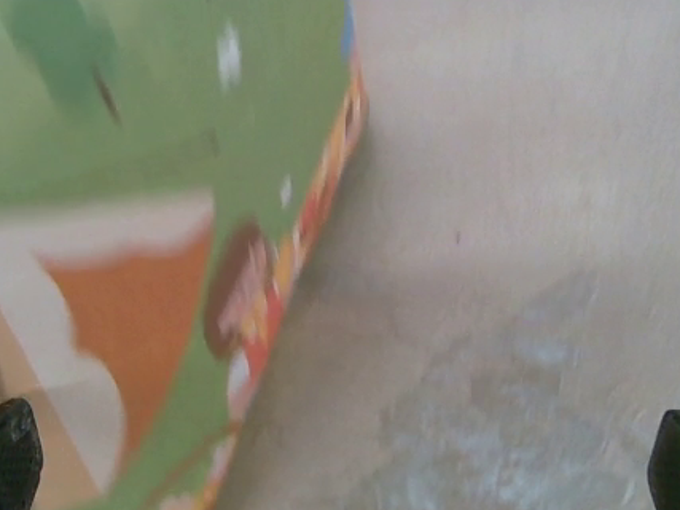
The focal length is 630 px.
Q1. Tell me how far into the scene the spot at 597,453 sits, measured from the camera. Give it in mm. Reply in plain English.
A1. Along the camera's viewing axis, the spot at 597,453 is 188mm out.

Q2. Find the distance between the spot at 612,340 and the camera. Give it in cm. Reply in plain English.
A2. In this image, the depth of the spot at 612,340 is roughly 20.7cm.

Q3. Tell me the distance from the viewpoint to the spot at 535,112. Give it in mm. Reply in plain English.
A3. In this image, the depth of the spot at 535,112 is roughly 270mm.

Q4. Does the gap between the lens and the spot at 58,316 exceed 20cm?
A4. No

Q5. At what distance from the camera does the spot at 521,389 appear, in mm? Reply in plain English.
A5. The spot at 521,389 is at a depth of 202mm.

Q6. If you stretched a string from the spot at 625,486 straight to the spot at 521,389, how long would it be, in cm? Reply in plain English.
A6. The spot at 521,389 lies at a distance from the spot at 625,486 of about 3.9cm.

